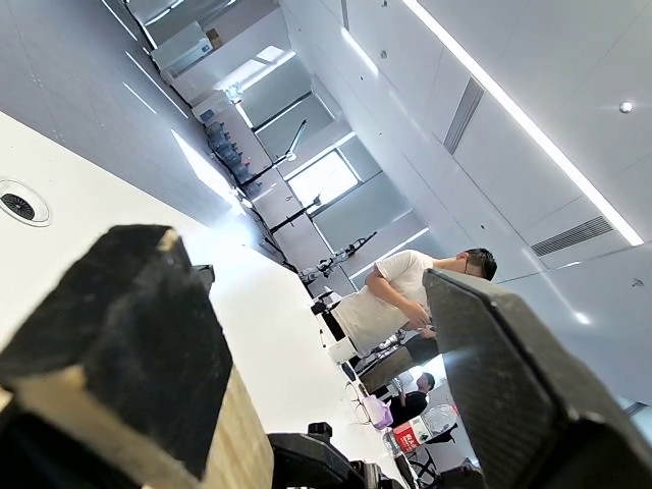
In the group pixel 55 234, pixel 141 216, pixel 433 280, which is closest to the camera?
pixel 433 280

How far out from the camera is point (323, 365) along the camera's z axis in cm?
104.5

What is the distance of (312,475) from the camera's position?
162mm

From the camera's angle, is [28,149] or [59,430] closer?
[59,430]

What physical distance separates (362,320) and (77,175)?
4.324 feet

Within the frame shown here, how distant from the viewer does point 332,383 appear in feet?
3.36

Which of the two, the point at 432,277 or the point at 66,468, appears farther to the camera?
the point at 432,277

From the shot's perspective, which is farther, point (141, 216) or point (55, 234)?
point (141, 216)

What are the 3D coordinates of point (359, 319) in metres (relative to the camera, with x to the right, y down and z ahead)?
(0.170, 0.298, 1.554)

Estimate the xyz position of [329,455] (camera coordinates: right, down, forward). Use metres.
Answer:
(0.002, 0.106, 0.168)

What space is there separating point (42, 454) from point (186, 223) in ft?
2.24

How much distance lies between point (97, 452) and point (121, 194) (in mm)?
553

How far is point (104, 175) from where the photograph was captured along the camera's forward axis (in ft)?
1.56

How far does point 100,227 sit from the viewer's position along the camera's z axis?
39.8 centimetres

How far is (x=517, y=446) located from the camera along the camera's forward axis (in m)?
0.05

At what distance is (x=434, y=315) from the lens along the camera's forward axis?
0.295 ft

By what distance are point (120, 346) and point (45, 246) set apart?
359 mm

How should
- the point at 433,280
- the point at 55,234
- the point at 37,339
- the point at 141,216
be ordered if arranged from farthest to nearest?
the point at 141,216, the point at 55,234, the point at 433,280, the point at 37,339

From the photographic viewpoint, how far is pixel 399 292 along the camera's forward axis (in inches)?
60.93

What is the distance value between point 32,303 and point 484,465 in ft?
1.11

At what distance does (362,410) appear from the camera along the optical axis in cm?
121.9

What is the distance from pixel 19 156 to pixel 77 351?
0.45 meters

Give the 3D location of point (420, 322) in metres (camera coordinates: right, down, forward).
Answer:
(0.462, 0.302, 1.497)
